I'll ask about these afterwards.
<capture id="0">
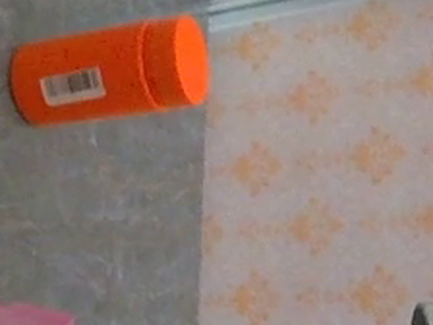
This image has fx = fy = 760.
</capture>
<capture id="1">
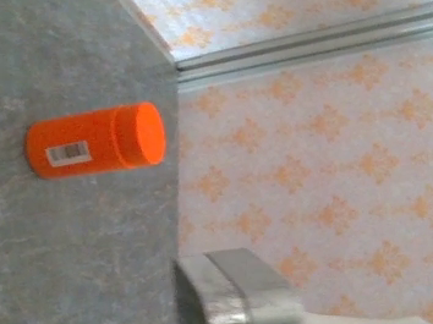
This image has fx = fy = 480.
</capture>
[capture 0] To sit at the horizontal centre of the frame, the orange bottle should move right.
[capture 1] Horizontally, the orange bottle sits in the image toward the left.
